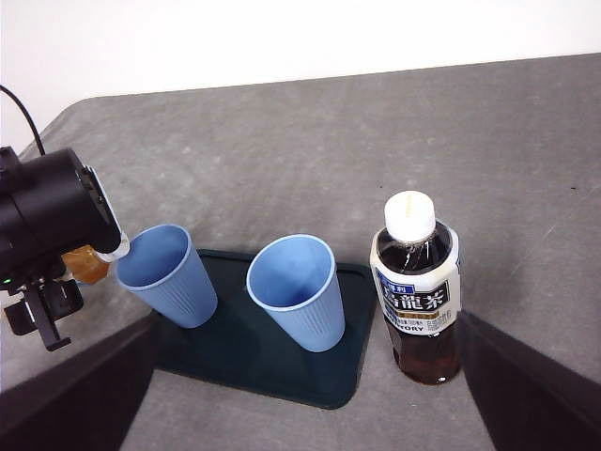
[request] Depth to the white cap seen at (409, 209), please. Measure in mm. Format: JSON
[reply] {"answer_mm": 264}
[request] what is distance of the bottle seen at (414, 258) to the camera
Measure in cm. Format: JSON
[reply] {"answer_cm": 27.3}
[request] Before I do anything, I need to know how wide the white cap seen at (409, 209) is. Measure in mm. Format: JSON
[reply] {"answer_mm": 30}
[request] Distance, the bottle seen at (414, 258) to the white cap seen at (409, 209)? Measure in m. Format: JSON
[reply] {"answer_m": 0.033}
